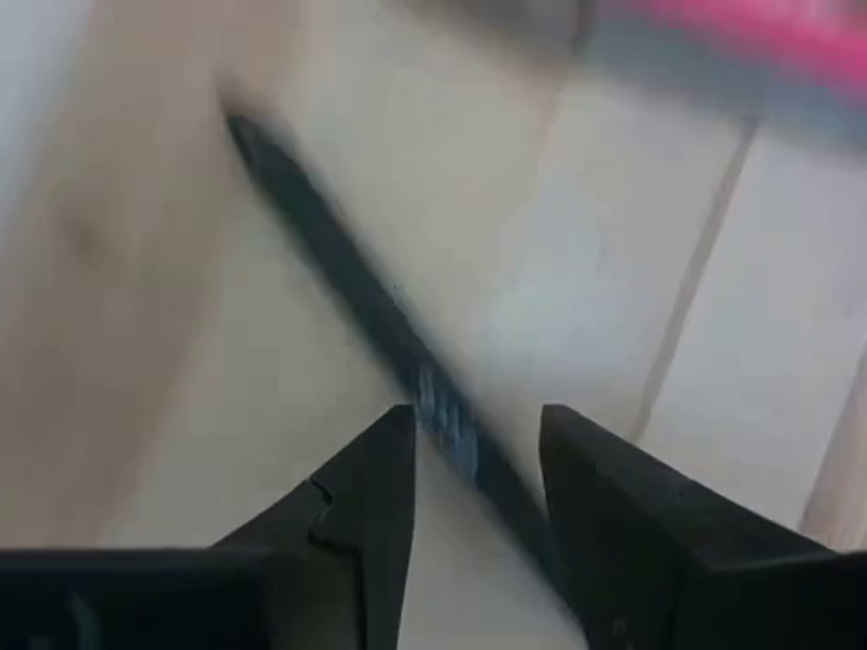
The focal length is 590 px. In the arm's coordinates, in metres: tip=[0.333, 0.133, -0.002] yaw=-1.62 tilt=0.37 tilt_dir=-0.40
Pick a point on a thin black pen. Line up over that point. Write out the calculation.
Thin black pen: at (371, 306)
Where the gripper would land: (468, 419)
Offset right in the image ≈ -0.019 m
Offset up in the image ≈ 0.023 m
Image right, in the arm's axes = (cos(yaw), sin(yaw)) = (cos(-1.62), sin(-1.62)) = (-0.049, -0.999)
Image up, in the arm's axes = (-sin(yaw), cos(yaw)) = (0.999, -0.049)
Move = offset right × image right + offset up × image up = -0.019 × (-0.049, -0.999) + 0.023 × (0.999, -0.049) = (0.024, 0.018) m
New position = tip + move = (0.333, 0.133) + (0.024, 0.018) = (0.357, 0.151) m
Length of the move = √(0.024² + 0.018²) = 0.030 m
Lined up to begin with (within 0.02 m)? 0.030 ≥ 0.02, so no
